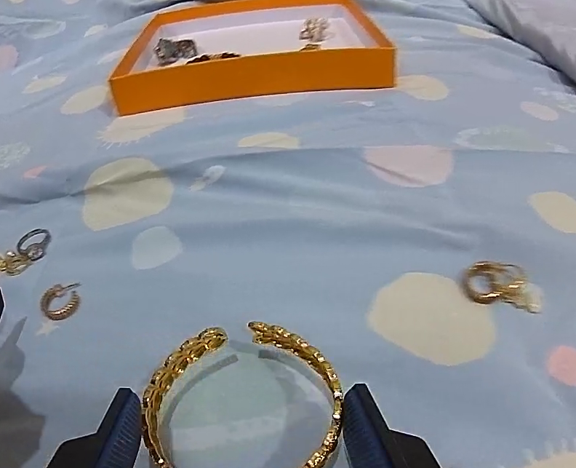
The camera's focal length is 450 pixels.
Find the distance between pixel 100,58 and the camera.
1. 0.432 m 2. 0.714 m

1

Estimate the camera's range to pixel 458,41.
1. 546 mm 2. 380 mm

2

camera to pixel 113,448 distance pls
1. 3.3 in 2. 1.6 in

1

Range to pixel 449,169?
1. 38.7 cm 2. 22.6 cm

2

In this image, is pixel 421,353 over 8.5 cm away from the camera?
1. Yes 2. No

1

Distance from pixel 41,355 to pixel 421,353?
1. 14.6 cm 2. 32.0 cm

1

